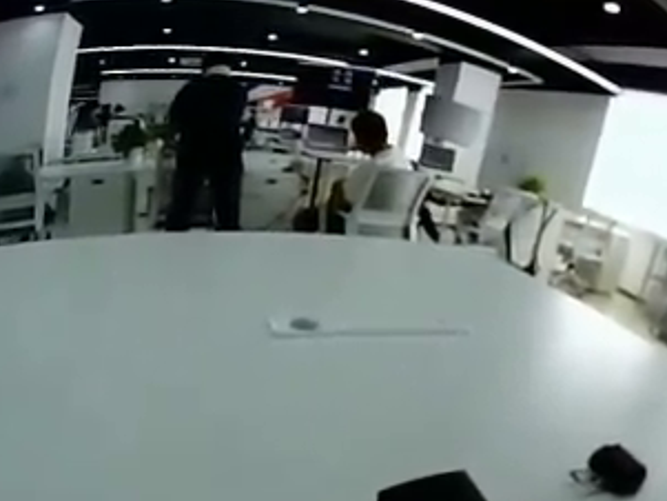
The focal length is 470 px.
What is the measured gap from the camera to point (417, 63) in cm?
655.4

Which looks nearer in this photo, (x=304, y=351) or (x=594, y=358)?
(x=304, y=351)

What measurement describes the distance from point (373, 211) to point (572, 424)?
2.395 meters

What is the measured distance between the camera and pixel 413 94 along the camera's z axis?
6.363m

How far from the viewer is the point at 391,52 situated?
21.784 feet

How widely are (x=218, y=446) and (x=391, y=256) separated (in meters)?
0.779

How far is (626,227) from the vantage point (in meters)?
4.410

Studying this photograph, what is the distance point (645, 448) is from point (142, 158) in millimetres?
3193

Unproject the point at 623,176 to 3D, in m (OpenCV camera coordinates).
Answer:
(3.293, -1.080, 4.762)

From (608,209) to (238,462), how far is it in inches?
221.93

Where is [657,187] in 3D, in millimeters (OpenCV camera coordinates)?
(3442, -933, 4296)

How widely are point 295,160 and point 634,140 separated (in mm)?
3998

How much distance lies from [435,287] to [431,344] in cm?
28.3

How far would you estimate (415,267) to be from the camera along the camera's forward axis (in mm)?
1026

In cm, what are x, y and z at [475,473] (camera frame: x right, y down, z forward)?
(12.2, 19.1, 36.0)

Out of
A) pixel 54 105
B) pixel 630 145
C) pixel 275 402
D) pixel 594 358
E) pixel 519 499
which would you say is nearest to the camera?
pixel 519 499

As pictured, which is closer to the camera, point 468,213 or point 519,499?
point 519,499

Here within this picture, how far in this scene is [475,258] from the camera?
4.009ft

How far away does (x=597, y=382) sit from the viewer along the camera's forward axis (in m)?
0.575

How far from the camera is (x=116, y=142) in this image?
3.180 m

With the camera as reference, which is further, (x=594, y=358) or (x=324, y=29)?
(x=324, y=29)

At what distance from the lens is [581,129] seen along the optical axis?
527.9 centimetres

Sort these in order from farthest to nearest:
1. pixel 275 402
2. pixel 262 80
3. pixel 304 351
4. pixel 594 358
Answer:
1. pixel 262 80
2. pixel 594 358
3. pixel 304 351
4. pixel 275 402
